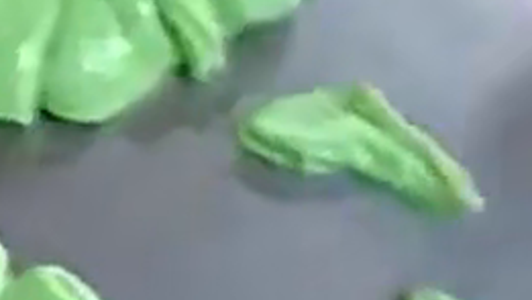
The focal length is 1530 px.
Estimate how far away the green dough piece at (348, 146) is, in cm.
55.6
